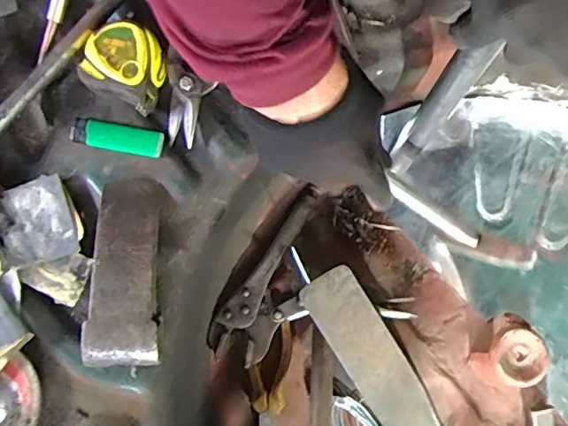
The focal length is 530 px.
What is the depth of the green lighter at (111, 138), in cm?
47.4
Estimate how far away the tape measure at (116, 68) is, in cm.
46.4
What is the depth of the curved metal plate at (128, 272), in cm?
44.4
